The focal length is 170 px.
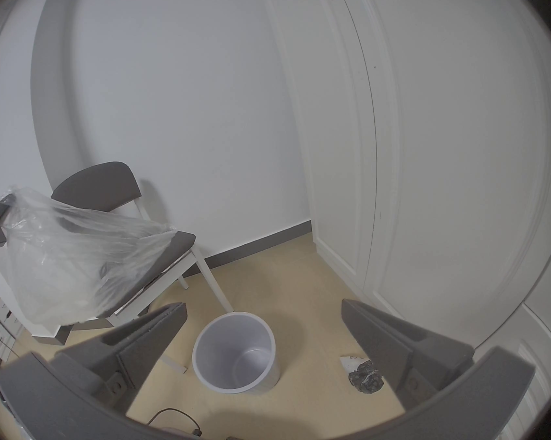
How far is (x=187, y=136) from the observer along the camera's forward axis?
0.690 m

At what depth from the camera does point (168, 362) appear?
411mm

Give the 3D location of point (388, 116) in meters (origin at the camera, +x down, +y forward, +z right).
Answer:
(-0.212, 0.281, 0.237)

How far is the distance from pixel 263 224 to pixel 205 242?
36.7 centimetres

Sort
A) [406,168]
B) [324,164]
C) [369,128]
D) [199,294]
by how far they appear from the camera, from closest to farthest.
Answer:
1. [406,168]
2. [369,128]
3. [324,164]
4. [199,294]

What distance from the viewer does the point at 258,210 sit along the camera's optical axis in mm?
974

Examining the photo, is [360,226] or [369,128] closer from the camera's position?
[369,128]

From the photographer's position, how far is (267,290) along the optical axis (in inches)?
31.62

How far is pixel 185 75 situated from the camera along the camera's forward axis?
562 mm

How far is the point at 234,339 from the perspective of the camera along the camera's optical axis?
1.589ft

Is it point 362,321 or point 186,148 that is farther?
point 186,148

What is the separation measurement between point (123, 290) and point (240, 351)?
45.0 cm

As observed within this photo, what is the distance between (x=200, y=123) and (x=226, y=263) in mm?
818

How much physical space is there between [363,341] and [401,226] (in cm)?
38.8

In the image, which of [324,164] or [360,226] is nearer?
[360,226]

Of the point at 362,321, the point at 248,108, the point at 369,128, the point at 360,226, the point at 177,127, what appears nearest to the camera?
the point at 362,321

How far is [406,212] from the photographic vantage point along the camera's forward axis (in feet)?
1.075

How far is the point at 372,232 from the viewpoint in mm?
463

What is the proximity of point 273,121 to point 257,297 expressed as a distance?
35.19 inches

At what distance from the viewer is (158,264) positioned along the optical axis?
40.7 centimetres

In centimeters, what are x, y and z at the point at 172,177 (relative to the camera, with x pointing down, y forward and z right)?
(-21.3, 73.9, -51.4)

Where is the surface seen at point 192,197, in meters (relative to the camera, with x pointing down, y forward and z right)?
(-0.117, 0.812, -0.434)

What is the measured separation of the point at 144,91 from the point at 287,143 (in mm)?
778
